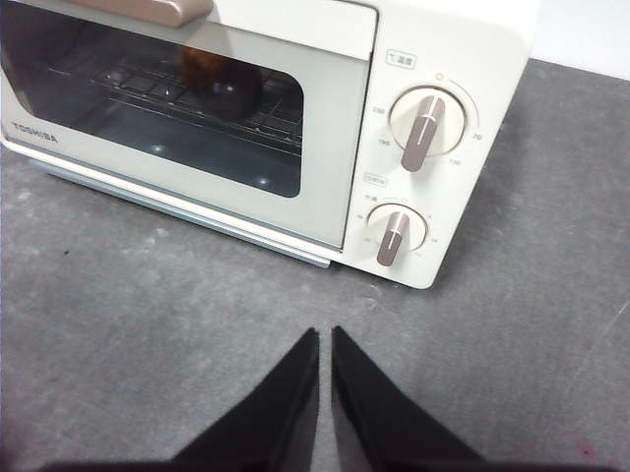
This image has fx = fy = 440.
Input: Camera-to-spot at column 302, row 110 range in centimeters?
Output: Approx. 26 cm
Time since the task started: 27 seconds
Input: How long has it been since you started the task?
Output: It has been 27 seconds since I started the task.
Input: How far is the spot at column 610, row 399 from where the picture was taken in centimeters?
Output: Approx. 29 cm
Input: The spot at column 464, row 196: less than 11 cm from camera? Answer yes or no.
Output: No
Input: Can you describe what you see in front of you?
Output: I see a white toaster oven with a dark window, a brownish handle and two knobs on its right side. It sits on a dark grey, speckled surface. Dark, blurry parts of what looks like my gripper show at the bottom of the view.
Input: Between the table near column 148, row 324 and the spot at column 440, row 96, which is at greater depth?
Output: The table near column 148, row 324
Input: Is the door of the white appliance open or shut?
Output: The door is shut.
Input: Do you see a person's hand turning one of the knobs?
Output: No, there isn't one.
